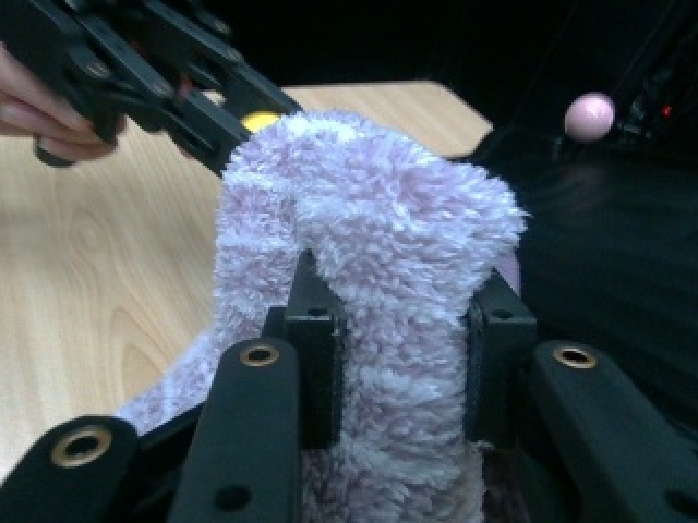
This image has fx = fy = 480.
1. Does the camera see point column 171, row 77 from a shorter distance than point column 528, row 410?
No
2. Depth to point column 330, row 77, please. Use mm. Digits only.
1452
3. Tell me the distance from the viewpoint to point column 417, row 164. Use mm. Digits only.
94
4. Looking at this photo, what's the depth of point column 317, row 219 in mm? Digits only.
95
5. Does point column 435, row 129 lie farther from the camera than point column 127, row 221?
Yes
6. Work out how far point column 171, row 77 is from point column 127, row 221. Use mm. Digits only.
144
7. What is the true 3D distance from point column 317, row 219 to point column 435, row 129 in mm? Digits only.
494
